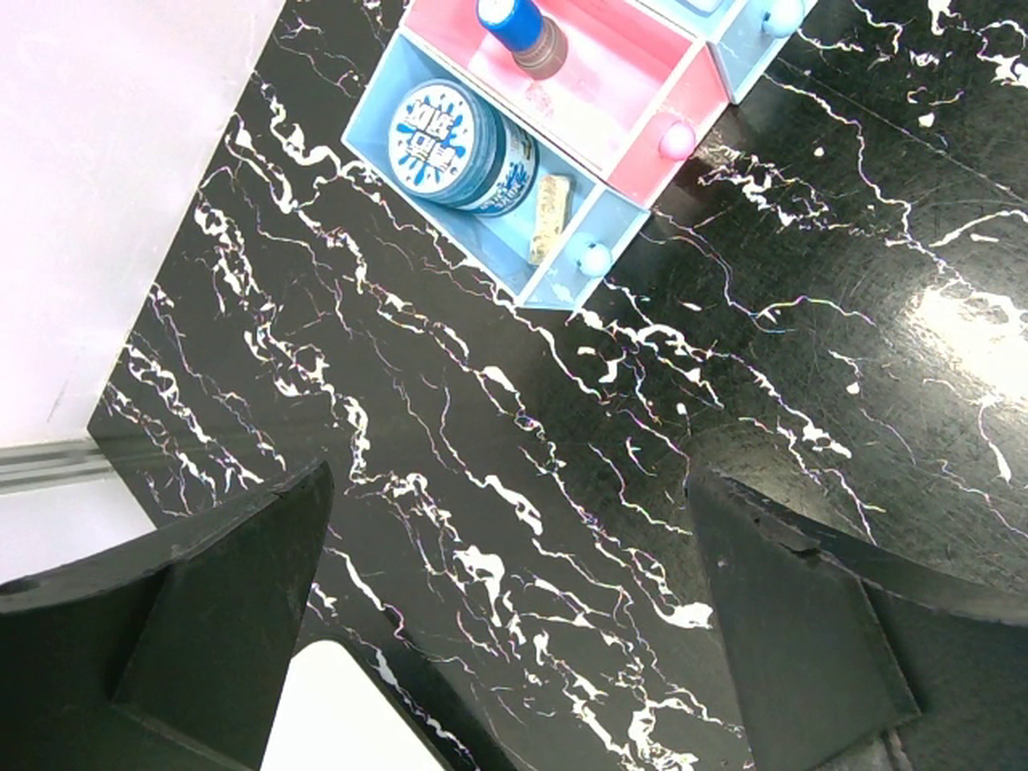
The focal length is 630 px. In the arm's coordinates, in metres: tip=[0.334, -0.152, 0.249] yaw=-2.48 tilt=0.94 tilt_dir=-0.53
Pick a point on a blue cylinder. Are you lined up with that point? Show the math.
Blue cylinder: pixel (516, 24)
Going straight down, the gripper lands at: (697, 420)
Offset right in the image ≈ -0.090 m
Offset up in the image ≈ 0.215 m
Image right, in the arm's axes = (cos(yaw), sin(yaw)) = (cos(-2.48), sin(-2.48)) = (-0.789, -0.614)
Image up, in the arm's axes = (-sin(yaw), cos(yaw)) = (0.614, -0.789)
Move = offset right × image right + offset up × image up = -0.090 × (-0.789, -0.614) + 0.215 × (0.614, -0.789) = (0.203, -0.114) m
Target = tip + move = (0.334, -0.152) + (0.203, -0.114) = (0.537, -0.266) m
Length of the move = √(0.203² + (-0.114)²) = 0.233 m
Lined up (within 0.02 m)? 0.233 ≥ 0.02, so no
